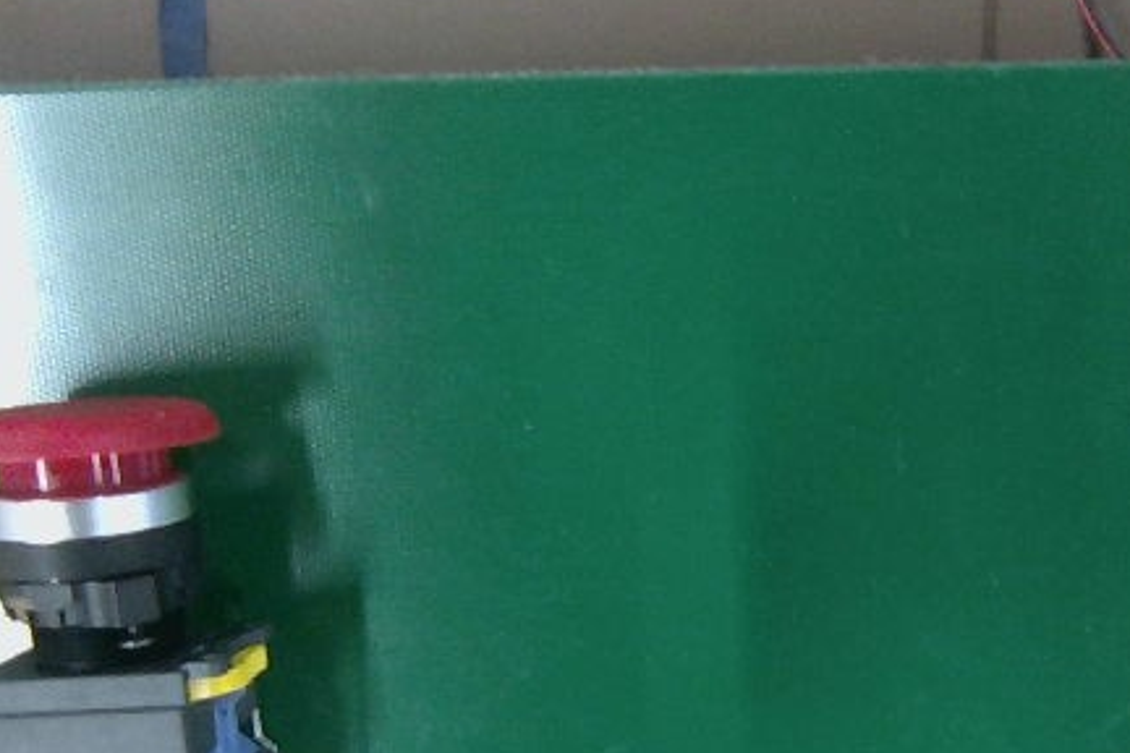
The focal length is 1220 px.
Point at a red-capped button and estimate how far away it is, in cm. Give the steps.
Location: (85, 445)
Edge pixels: (70, 400), (80, 496)
Size in the image = √((80 - 70)² + (496 - 400)²) = 97 px
Physical size ≈ 1.5 cm
Depth = focal length × physical size / size in the image = 1220 × 1.5 / 97 = 18.9 cm
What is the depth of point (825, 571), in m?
0.208
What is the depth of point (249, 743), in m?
0.197
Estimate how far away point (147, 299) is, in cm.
19.7
